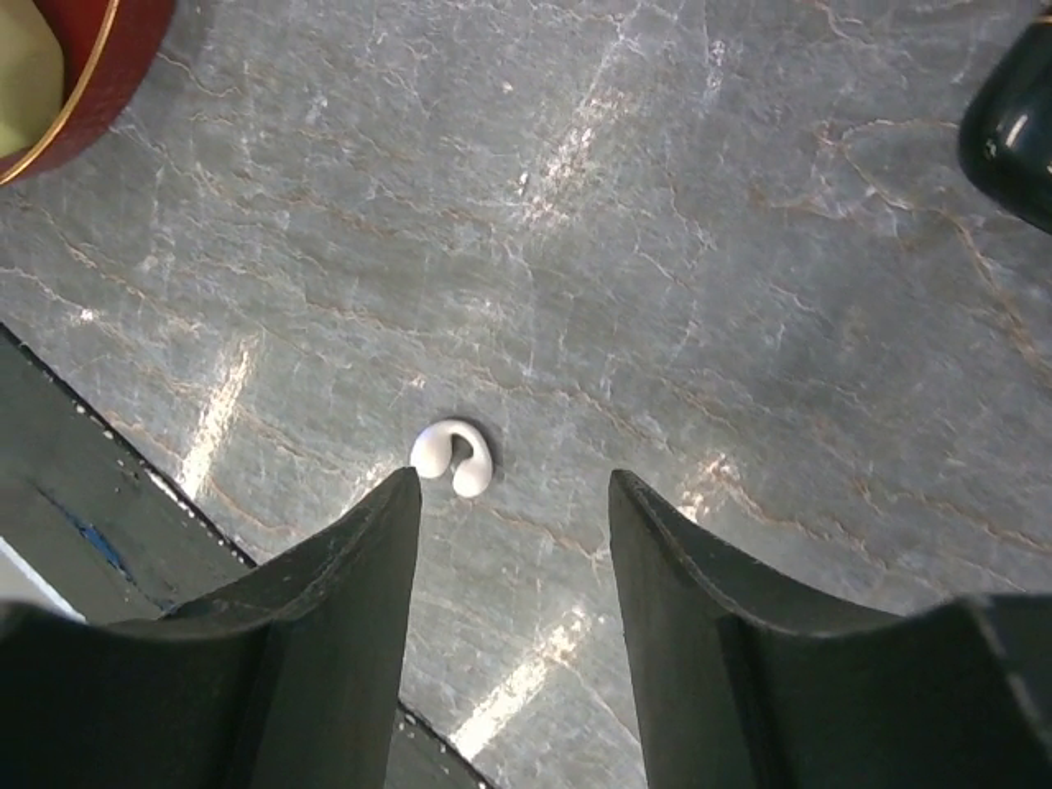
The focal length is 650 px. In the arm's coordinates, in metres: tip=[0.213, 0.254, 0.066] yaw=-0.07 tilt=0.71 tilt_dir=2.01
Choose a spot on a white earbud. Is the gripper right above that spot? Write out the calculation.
White earbud: pixel (433, 447)
Spot straight below the gripper: (587, 419)
Error right in the picture ≈ -0.049 m
Error up in the picture ≈ -0.012 m
Picture right, in the arm's axes = (cos(yaw), sin(yaw)) = (cos(-0.07), sin(-0.07)) = (0.998, -0.070)
Picture up, in the arm's axes = (-sin(yaw), cos(yaw)) = (0.070, 0.998)
Move = error right × picture right + error up × picture up = -0.049 × (0.998, -0.070) + (-0.012) × (0.070, 0.998) = (-0.050, -0.009) m
New position = tip + move = (0.213, 0.254) + (-0.050, -0.009) = (0.163, 0.245) m
Length of the move = √((-0.050)² + (-0.009)²) = 0.051 m
Lined up (within 0.02 m)? 0.051 ≥ 0.02, so no
